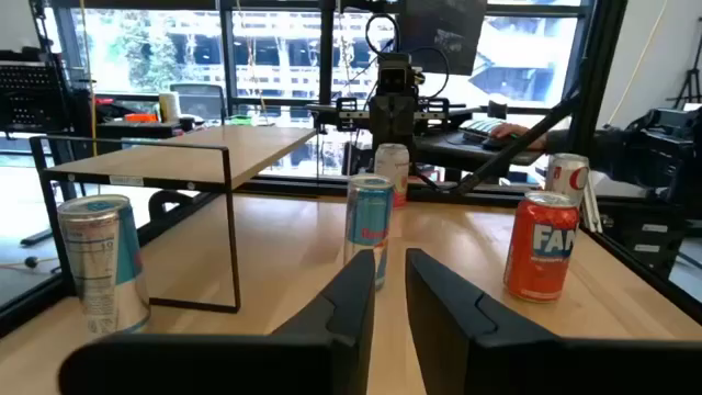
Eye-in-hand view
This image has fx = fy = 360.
From the fingertips, the distance to the blue-and-silver can at column 369, row 201 comes to 0.271 metres.
